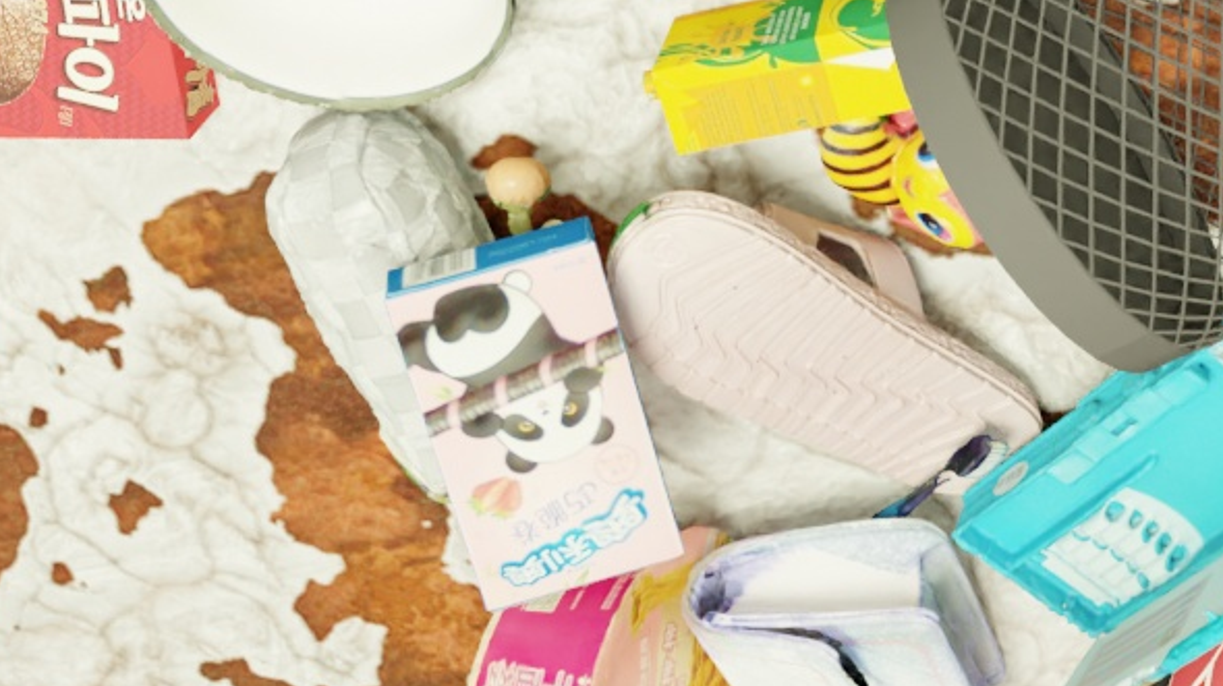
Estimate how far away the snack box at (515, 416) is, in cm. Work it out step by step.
Opposite edges: (482, 244), (582, 586)
Real size parallel to the image plane ≈ 14.8 cm
Apparent size = √((582 - 482)² + (586 - 244)²) = 356 px
Focal length ≈ 1900 px
Distance from the camera = focal length × real size / apparent size = 1900 × 14.8 / 356 = 79.0 cm
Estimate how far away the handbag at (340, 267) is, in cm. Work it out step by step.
Opposite edges: (282, 162), (444, 495)
Real size parallel to the image plane ≈ 16.4 cm
Apparent size = √((444 - 282)² + (495 - 162)²) = 370 px
Distance from the camera = focal length × real size / apparent size = 1900 × 16.4 / 370 = 84.2 cm
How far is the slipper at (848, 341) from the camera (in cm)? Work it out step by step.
Opposite edges: (607, 256), (1039, 418)
Real size parallel to the image plane ≈ 20.9 cm
Apparent size = √((1039 - 607)² + (418 - 256)²) = 461 px
Distance from the camera = focal length × real size / apparent size = 1900 × 20.9 / 461 = 86.1 cm
